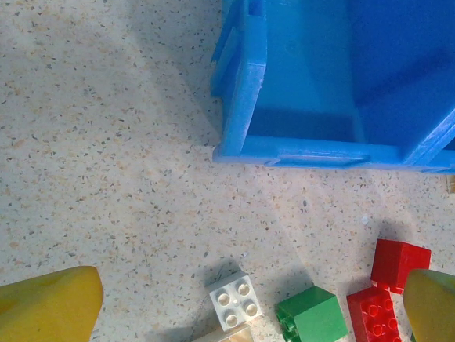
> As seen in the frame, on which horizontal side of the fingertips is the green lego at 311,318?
Right.
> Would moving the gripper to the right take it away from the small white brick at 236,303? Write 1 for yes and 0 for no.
1
